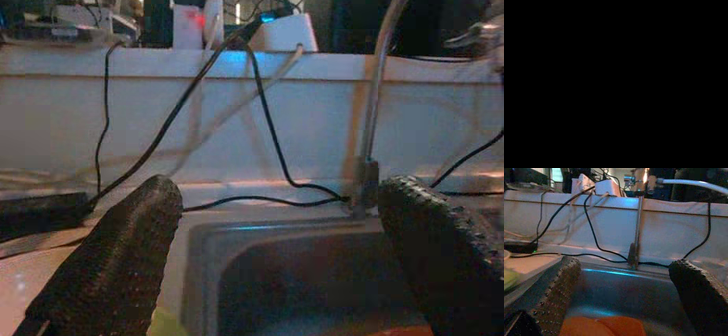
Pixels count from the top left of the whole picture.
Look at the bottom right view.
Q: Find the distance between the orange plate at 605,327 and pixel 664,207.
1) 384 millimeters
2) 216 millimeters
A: 1) 384 millimeters
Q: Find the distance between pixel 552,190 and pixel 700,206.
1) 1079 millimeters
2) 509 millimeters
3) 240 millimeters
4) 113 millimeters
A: 2) 509 millimeters
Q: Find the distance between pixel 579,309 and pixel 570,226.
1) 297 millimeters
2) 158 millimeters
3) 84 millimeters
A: 1) 297 millimeters
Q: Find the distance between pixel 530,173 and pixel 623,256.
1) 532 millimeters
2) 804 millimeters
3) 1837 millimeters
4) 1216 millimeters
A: 1) 532 millimeters
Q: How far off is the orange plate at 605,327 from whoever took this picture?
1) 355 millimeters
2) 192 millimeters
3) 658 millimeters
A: 1) 355 millimeters
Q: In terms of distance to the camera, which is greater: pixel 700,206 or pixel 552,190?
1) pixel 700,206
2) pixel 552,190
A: 2) pixel 552,190
